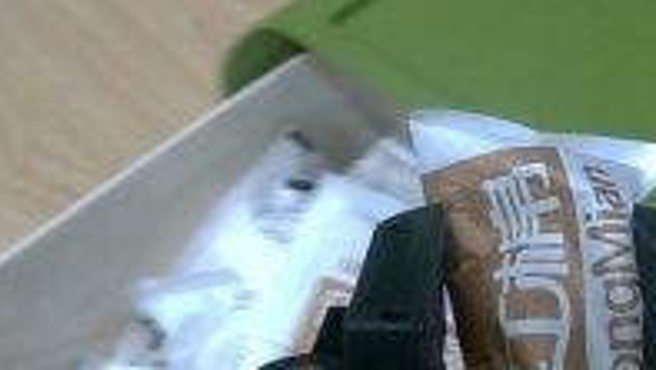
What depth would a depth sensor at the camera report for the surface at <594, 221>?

8.6 centimeters

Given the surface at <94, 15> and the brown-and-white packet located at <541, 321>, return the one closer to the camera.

The brown-and-white packet located at <541, 321>

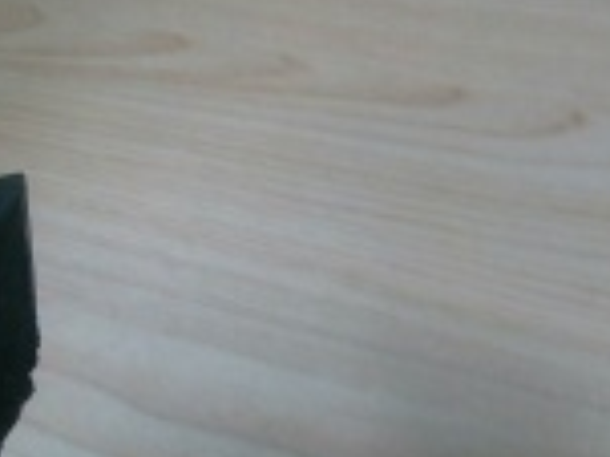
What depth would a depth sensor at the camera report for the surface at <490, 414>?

19.4 centimeters

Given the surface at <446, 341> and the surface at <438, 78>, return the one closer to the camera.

The surface at <446, 341>

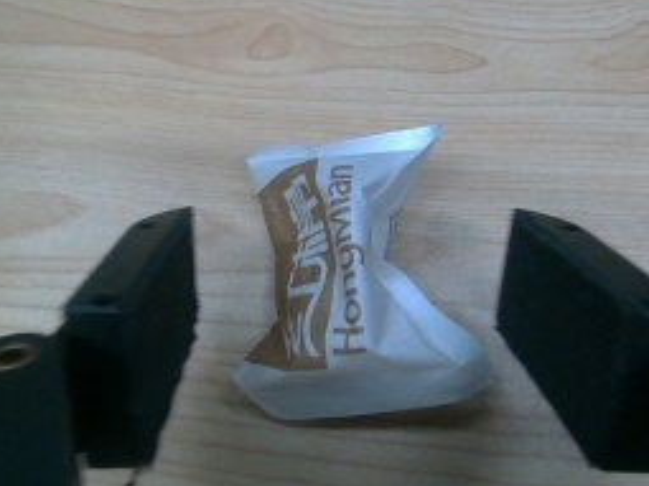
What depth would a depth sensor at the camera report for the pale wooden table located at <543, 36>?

15.5 centimeters

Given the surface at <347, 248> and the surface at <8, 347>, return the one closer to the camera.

The surface at <8, 347>

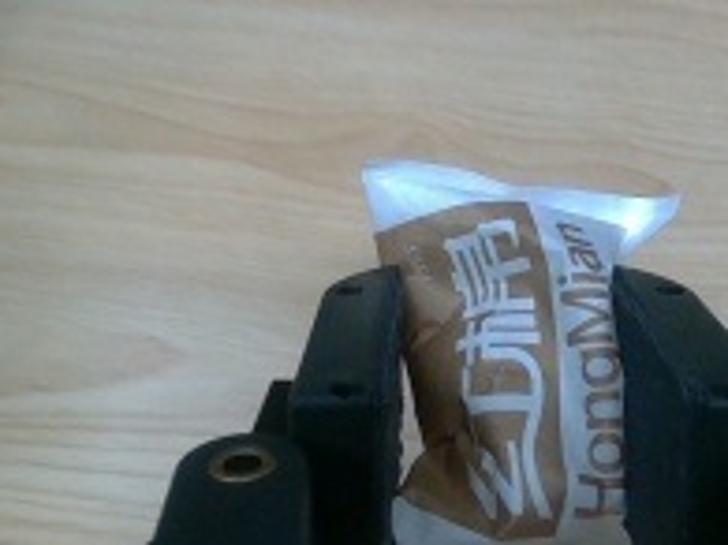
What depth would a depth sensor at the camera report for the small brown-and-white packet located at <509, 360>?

8.9 centimeters

